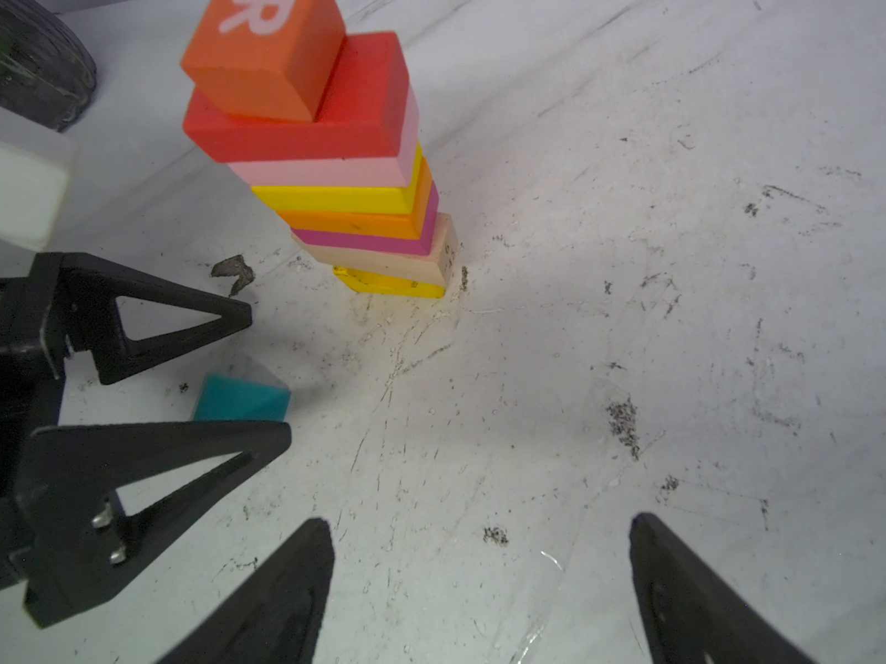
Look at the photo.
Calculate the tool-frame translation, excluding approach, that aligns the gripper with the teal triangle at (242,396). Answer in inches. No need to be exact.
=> left 5, down 2
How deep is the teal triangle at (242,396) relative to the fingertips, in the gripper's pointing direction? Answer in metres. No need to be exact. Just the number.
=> 0.11
